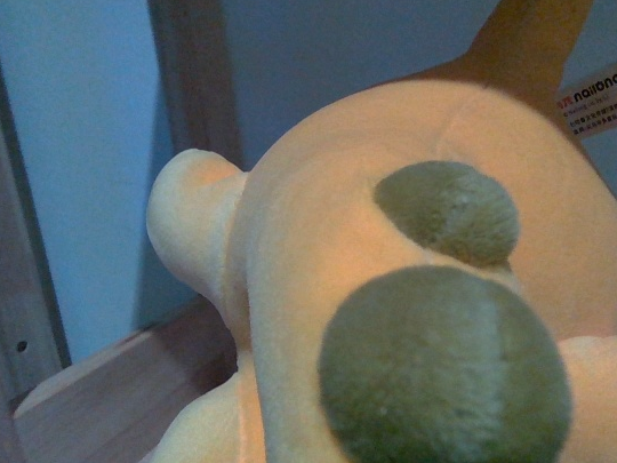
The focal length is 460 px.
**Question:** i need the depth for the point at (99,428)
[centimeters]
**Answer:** about 25.1 centimeters

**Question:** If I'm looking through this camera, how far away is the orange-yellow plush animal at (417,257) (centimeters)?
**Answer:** about 6.2 centimeters

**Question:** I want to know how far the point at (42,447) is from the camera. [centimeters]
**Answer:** about 22.3 centimeters

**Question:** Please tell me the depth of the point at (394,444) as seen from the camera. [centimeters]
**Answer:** about 5.0 centimeters

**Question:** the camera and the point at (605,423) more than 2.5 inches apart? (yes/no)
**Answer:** yes

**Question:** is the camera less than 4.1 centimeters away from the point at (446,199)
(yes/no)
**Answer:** no

